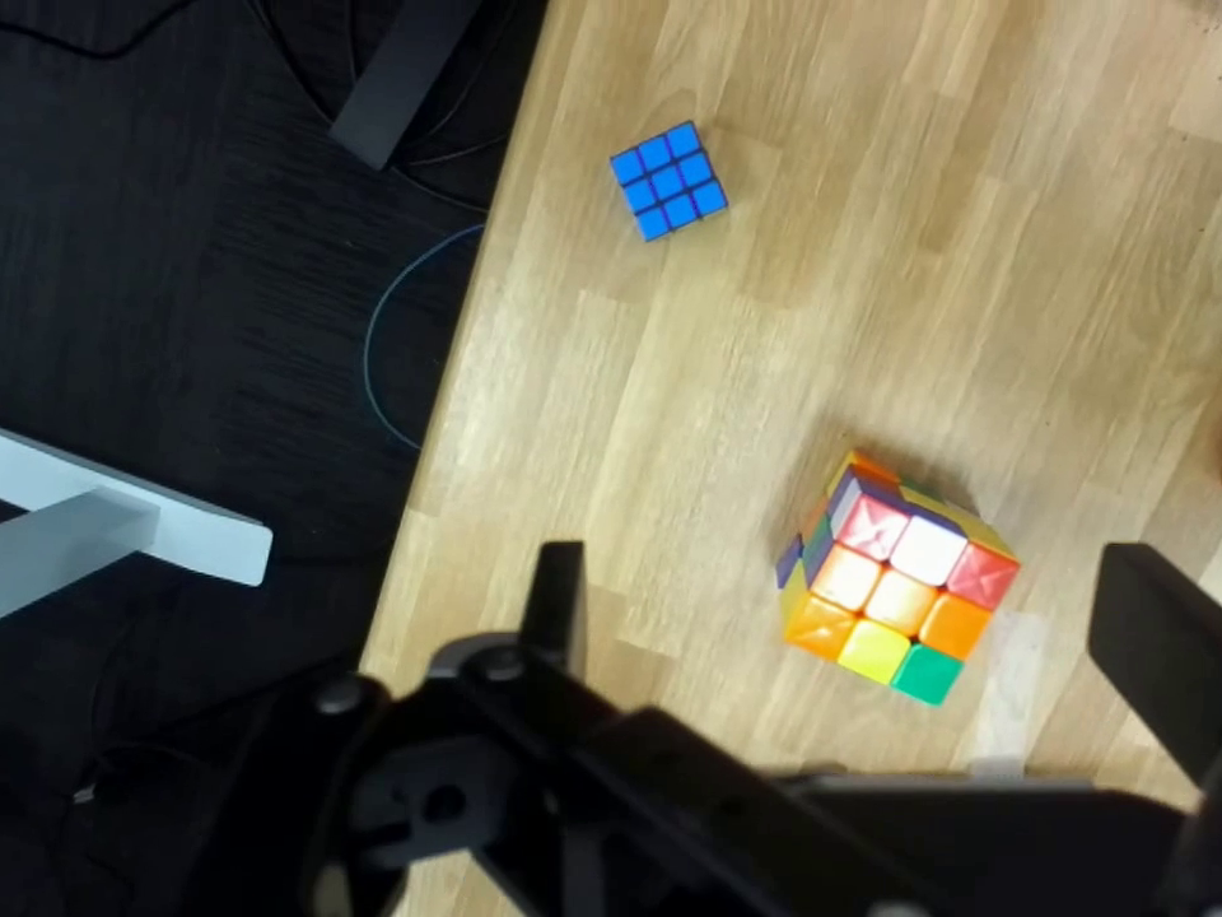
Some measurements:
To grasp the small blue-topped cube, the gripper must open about 3 centimeters.
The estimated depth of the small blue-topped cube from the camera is 29 centimeters.
